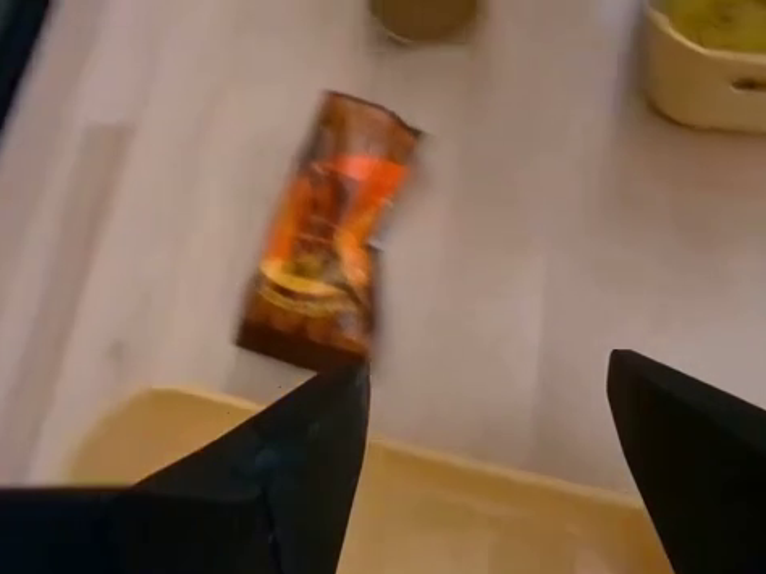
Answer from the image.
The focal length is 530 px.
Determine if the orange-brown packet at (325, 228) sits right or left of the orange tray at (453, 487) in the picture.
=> Left
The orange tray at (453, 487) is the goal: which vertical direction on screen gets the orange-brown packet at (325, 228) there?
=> Down
